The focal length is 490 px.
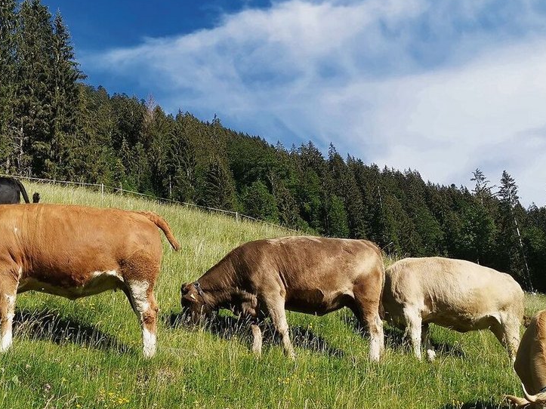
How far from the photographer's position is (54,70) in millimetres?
44874

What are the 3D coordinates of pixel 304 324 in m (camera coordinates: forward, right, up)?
(9.77, 0.59, -2.38)

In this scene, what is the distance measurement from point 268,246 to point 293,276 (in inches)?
29.1

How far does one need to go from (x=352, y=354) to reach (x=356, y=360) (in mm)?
766

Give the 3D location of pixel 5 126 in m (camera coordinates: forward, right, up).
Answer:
(36.22, -21.13, 6.24)

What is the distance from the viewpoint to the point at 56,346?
5784mm

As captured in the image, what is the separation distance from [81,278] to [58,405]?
2028 millimetres

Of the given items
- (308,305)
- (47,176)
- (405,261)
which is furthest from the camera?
(47,176)

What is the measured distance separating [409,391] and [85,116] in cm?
4716

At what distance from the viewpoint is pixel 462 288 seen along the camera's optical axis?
9.54m

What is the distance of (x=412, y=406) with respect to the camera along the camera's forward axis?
6.09 metres

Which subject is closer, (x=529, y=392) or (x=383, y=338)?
(x=529, y=392)

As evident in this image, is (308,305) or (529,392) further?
(308,305)

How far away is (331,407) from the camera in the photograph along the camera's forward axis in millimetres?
5561

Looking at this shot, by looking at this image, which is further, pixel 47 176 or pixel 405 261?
pixel 47 176

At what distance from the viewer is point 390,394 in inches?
252

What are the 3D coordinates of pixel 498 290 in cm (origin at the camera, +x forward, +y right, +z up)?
(975, 410, -163)

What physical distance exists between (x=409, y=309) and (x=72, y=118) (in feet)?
141

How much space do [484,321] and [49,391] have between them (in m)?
8.12

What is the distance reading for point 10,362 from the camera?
4.77m

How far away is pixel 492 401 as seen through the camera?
7250 mm

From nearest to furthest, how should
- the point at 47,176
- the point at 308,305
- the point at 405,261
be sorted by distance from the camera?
the point at 308,305 < the point at 405,261 < the point at 47,176

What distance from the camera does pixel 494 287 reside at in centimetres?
976
